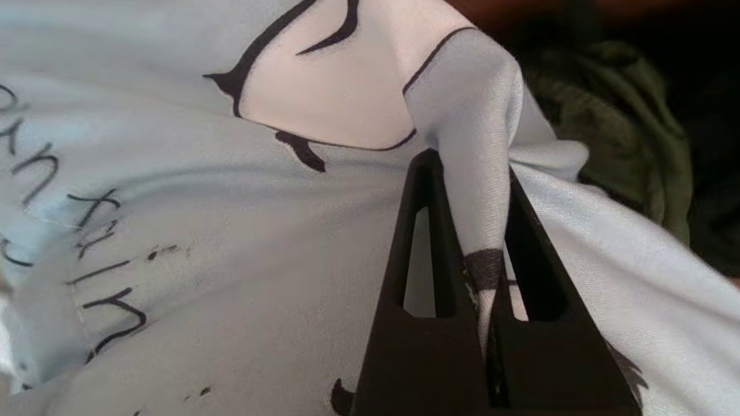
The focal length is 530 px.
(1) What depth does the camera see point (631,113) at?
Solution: Around 44.6 centimetres.
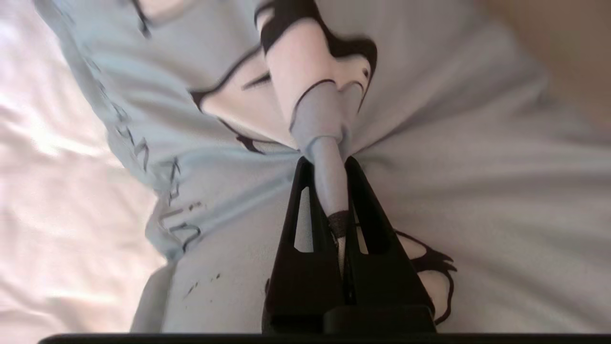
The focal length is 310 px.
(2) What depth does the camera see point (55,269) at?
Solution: Around 36.8 centimetres.
